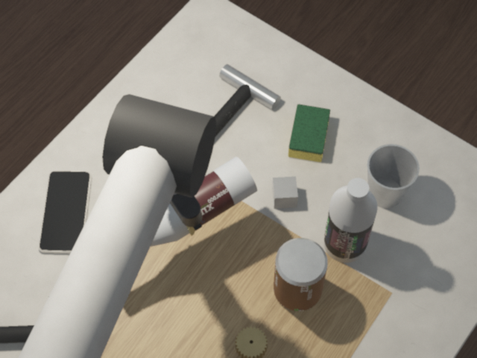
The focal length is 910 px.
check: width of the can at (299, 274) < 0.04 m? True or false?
false

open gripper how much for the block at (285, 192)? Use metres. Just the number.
0.04

